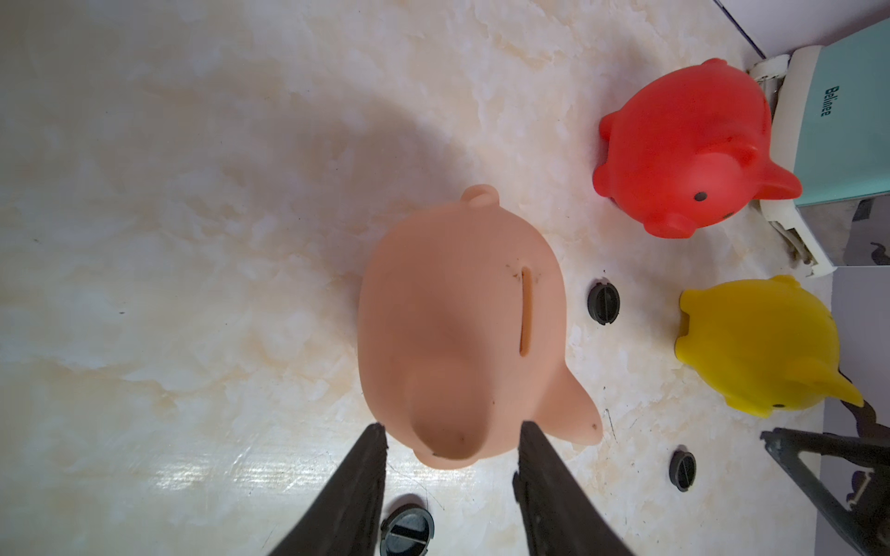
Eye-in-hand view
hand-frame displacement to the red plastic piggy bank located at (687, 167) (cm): right 16.0, up 5.0, forward 15.2
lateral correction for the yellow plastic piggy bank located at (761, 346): right
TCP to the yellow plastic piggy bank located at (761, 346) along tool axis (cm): 14.5
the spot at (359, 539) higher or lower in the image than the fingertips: lower
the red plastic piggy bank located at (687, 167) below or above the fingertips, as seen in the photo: above
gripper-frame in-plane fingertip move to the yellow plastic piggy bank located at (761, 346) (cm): right 26.7, down 8.9
